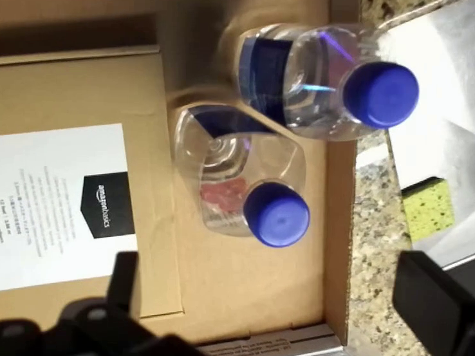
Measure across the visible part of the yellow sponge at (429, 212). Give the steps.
Actual size ≈ 7.5 cm
Edges: (421, 181), (435, 234)
Apparent size = √((435 - 421)² + (234 - 181)²) = 55 px
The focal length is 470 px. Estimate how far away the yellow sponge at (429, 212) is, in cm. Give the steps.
Distance = focal length · actual size / apparent size = 470 · 7.5 / 55 = 64.1 cm
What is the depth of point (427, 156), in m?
0.609
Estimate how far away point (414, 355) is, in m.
0.525
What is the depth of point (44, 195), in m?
0.368
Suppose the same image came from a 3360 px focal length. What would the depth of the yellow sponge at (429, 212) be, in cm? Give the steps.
Distance = focal length · actual size / apparent size = 3360 · 7.5 / 55 = 458.2 cm
